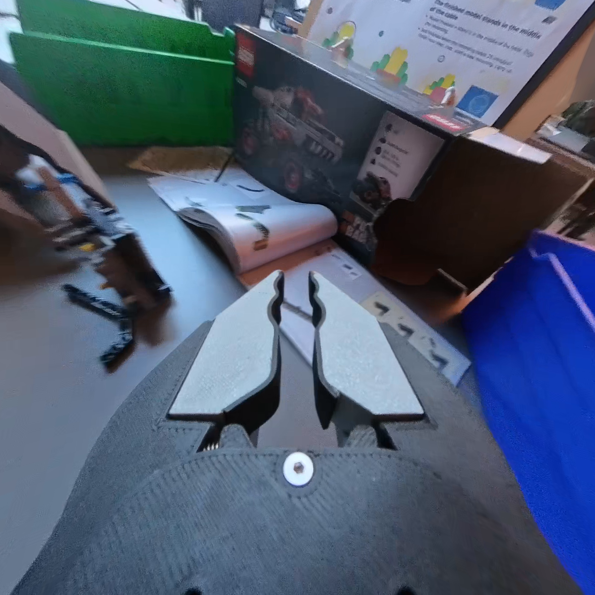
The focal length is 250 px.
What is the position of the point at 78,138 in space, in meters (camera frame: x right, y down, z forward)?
(-0.266, -0.193, 0.303)

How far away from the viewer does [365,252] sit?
276 millimetres

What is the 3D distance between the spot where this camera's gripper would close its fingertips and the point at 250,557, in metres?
0.126

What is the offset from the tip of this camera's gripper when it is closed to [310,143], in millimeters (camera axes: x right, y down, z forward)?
(14, -148, 109)

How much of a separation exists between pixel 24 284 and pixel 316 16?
0.474 meters

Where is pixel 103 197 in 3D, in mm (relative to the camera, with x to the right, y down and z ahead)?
(-163, -84, 211)

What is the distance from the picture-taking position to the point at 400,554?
0.130 feet

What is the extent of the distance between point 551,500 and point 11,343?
0.344 meters

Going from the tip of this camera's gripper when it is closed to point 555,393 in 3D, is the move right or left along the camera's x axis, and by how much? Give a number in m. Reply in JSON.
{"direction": "right", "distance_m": 0.159}

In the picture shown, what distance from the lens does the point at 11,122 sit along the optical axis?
17.8 centimetres

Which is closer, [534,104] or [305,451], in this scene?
[305,451]

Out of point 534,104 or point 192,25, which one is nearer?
point 534,104

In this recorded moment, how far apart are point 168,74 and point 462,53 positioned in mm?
332

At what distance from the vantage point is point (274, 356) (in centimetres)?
8.0

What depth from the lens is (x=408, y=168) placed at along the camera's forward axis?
208mm

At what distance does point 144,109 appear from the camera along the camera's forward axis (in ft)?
1.013

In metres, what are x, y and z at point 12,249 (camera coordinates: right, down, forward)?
(-0.237, -0.040, 0.208)

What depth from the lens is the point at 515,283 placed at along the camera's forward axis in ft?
0.682

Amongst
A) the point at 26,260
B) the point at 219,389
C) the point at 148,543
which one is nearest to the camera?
the point at 148,543

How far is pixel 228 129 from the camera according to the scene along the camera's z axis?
1.225 ft

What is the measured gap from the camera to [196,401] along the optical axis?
0.067 m

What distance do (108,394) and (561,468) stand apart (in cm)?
27.2

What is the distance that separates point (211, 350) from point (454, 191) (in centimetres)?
23.2

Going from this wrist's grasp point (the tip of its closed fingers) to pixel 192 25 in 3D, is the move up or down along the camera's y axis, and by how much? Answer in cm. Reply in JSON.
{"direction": "up", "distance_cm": 42.8}

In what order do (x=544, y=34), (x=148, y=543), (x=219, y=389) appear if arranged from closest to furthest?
(x=148, y=543) < (x=219, y=389) < (x=544, y=34)

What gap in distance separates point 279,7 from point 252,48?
15.932ft

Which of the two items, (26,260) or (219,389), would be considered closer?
(219,389)
